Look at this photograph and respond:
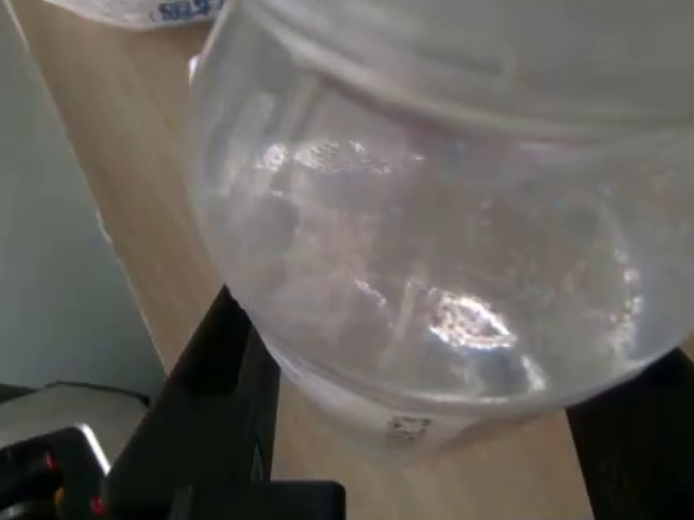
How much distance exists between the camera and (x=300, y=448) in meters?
0.38

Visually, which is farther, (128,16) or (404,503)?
(128,16)

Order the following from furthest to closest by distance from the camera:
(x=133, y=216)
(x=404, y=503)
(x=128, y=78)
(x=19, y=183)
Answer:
1. (x=19, y=183)
2. (x=128, y=78)
3. (x=133, y=216)
4. (x=404, y=503)

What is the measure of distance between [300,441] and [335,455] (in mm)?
27

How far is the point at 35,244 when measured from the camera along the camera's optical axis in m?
1.23

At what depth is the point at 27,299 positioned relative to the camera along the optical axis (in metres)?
1.16

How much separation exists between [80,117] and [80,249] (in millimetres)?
831

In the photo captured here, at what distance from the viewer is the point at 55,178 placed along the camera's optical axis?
132.8cm

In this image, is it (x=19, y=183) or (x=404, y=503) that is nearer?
(x=404, y=503)

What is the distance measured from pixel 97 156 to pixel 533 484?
0.47 meters

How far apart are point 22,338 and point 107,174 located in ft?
2.73

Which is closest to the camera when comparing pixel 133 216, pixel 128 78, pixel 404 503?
pixel 404 503

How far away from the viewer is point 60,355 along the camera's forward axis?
110.3 centimetres

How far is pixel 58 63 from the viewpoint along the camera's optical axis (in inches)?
21.14

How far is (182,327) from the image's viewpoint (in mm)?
412

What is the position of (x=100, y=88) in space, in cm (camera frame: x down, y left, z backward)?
(-17.5, 25.0, -52.8)

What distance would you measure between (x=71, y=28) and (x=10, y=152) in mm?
988

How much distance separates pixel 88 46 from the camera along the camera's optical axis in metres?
0.56

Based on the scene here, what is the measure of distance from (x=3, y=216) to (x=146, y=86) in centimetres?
95.7

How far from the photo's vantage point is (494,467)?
0.39m

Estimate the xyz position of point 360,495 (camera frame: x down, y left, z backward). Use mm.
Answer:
(170, -10, -366)

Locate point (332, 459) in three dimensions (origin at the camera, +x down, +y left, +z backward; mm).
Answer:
(147, 11, -376)

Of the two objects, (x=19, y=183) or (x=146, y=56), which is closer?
(x=146, y=56)
